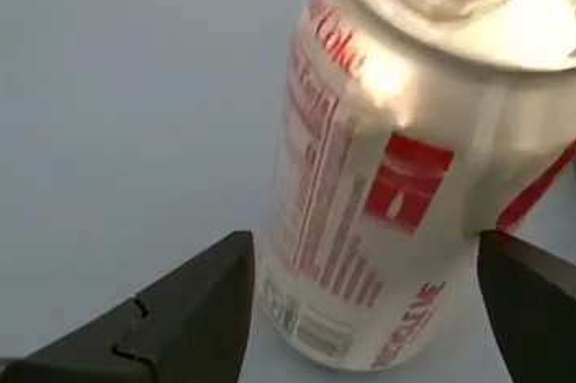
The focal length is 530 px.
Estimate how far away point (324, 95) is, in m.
0.11
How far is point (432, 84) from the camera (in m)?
0.10
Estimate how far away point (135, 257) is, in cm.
19.3
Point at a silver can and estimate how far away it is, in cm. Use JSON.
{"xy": [436, 133], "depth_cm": 10.1}
